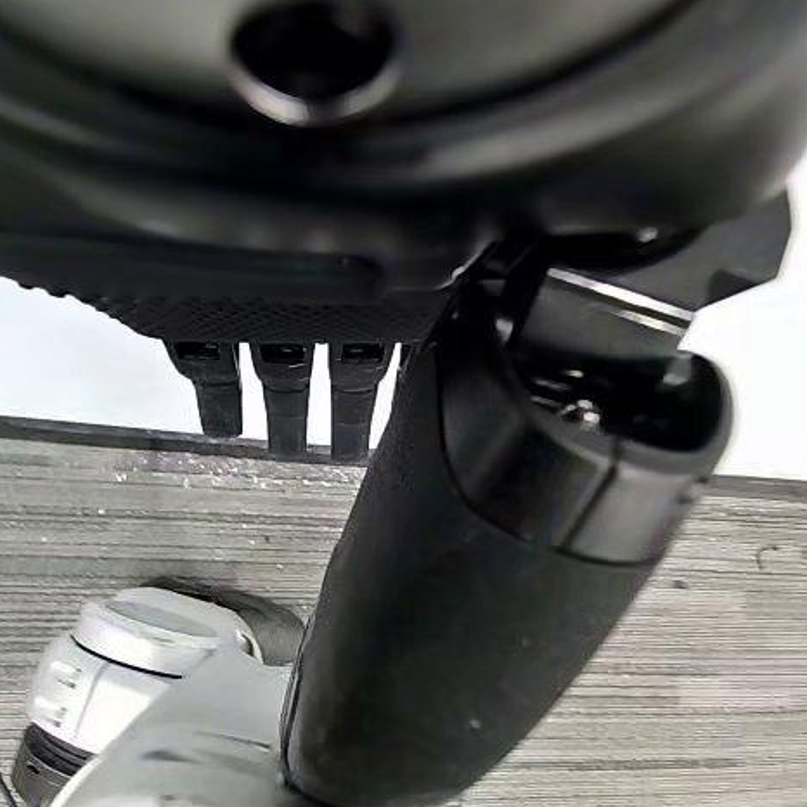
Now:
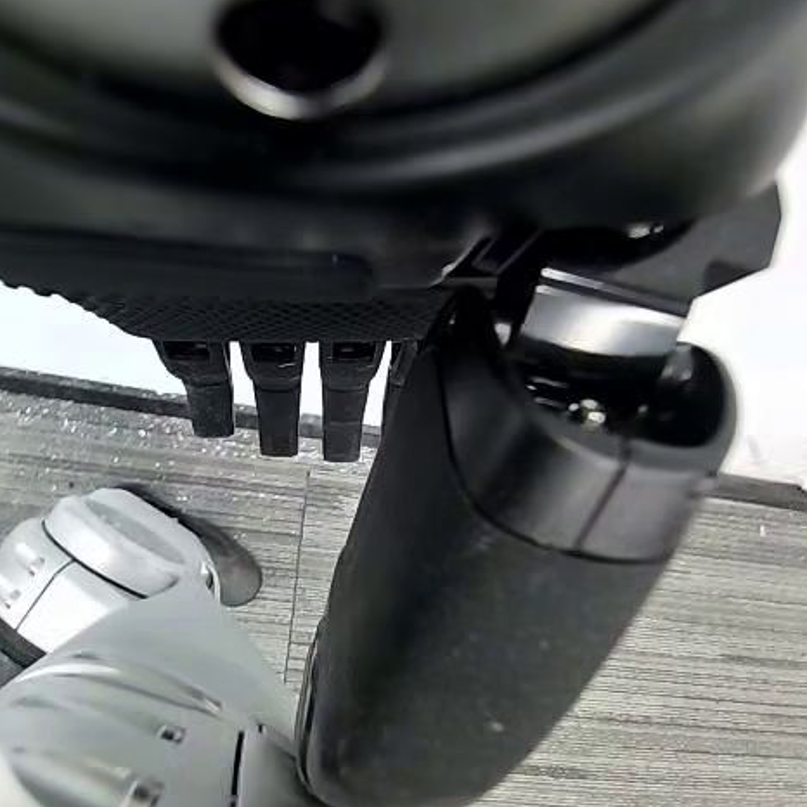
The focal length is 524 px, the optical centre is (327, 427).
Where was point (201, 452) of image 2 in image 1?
hidden
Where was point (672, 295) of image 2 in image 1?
on the gripper
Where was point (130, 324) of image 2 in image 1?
on the gripper
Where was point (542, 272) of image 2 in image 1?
on the gripper
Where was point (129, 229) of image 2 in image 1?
on the gripper
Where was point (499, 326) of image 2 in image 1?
on the gripper
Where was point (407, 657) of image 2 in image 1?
on the gripper
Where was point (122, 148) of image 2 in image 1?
on the gripper
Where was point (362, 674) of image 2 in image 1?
on the gripper
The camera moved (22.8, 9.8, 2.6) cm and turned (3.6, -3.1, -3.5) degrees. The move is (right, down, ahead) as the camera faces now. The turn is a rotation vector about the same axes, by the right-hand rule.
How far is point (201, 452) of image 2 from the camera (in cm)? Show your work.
Match in image 1: hidden, so can't triangulate
Depth ≈ 58.5 cm
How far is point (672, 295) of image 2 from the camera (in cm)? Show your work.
Match in image 1: it moves with the camera, so can't triangulate
Depth ≈ 5.6 cm
